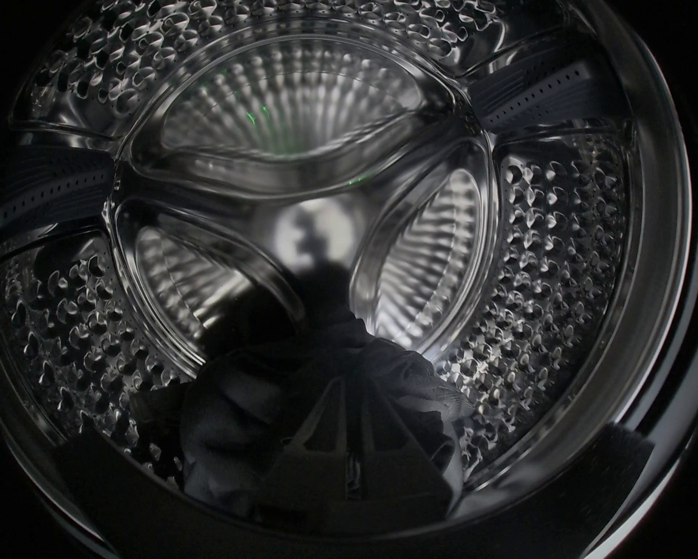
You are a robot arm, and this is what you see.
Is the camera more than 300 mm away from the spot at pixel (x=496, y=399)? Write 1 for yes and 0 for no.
0

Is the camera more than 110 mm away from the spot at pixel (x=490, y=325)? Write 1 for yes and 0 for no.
1

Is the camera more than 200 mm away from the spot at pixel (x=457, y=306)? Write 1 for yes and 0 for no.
1

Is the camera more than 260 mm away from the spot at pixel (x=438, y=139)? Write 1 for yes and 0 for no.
0

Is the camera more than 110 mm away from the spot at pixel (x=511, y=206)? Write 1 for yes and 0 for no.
1

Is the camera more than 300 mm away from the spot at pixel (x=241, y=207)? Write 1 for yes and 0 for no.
0

